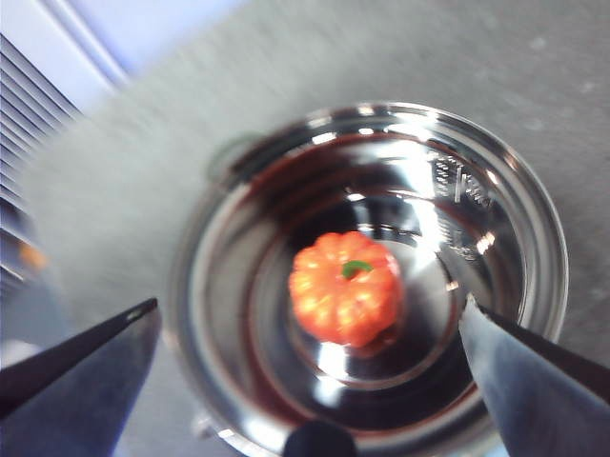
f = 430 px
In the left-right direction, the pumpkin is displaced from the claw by 22 mm to the right.
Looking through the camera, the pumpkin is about 286 mm away.
